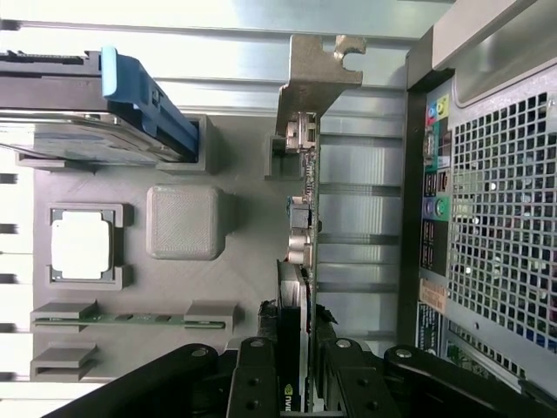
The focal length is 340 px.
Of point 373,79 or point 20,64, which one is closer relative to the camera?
point 20,64

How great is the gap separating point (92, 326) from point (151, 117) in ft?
0.664

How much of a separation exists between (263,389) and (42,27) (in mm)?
324

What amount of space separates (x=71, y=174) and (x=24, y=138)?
112 mm

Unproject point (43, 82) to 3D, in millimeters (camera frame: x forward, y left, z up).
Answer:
(116, 80, 45)

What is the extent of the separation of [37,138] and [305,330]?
14.9cm

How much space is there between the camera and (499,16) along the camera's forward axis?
0.517ft

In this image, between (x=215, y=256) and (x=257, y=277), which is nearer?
(x=215, y=256)

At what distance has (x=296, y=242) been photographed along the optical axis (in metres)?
0.146

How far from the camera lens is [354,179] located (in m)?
0.277

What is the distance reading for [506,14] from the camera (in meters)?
0.154

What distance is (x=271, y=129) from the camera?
0.878 feet

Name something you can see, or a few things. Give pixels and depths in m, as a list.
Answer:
- processor (81,246): 0.250 m
- green memory stick (113,320): 0.251 m
- gpu (303,218): 0.143 m
- blue-labelled hard drive (78,139): 0.158 m

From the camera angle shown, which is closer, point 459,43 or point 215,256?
point 215,256

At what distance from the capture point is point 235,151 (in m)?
0.268

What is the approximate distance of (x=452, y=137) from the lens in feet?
0.723

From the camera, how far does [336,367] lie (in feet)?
0.299

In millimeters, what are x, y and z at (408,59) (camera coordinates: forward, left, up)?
(260, -100, 117)
